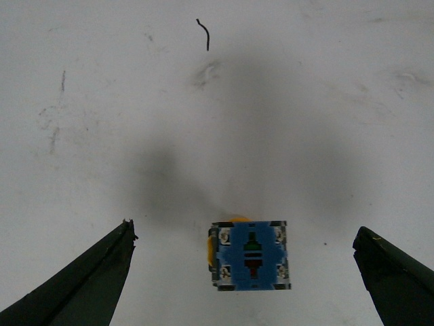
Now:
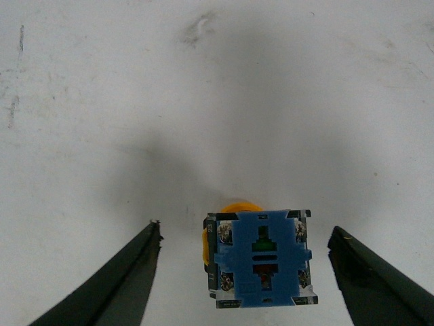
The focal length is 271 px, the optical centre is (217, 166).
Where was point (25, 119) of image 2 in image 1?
[63, 147]
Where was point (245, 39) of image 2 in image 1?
[244, 83]
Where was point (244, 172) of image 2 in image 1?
[242, 193]
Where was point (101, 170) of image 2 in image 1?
[124, 189]
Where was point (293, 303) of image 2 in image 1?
[274, 288]
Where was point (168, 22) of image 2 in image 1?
[181, 69]
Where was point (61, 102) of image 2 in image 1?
[93, 133]
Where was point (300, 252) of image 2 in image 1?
[278, 252]
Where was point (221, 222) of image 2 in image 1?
[222, 229]
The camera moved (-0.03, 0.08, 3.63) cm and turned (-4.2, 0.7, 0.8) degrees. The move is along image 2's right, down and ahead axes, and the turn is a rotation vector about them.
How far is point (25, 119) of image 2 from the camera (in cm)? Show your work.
In image 1: (63, 147)
Lens distortion: small
With the camera's turn undone = (63, 147) rotated by (4.2, -0.7, -0.8) degrees = (57, 129)
Disparity in x = 57 - 25 = 32 px
Pixels from centre = 57 - 217 = -160 px
Depth = (focal length × move right - pixels from centre × move ahead) / disparity = (271 × (-0.03) - (-160) × 3.63) / 32 = (-8.13 - (-580.8)) / 32 = 572.67 / 32 = 17.9 cm
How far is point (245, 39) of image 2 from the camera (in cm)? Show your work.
In image 1: (244, 83)
Lens distortion: small
With the camera's turn undone = (244, 83) rotated by (4.2, -0.7, -0.8) degrees = (240, 60)
Disparity in y = 60 - 39 = 21 px
Pixels from centre = 60 - 166 = -106 px
Depth = (focal length × move down - pixels from centre × move ahead) / disparity = (271 × 0.08 - (-106) × 3.63) / 21 = (21.68 - (-384.78)) / 21 = 406.46 / 21 = 19.4 cm
